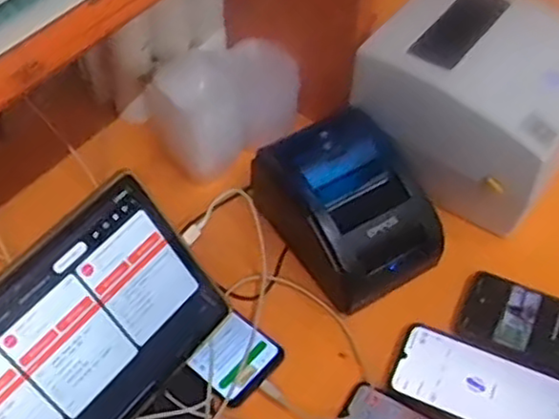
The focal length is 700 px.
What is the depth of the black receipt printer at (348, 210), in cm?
71.0
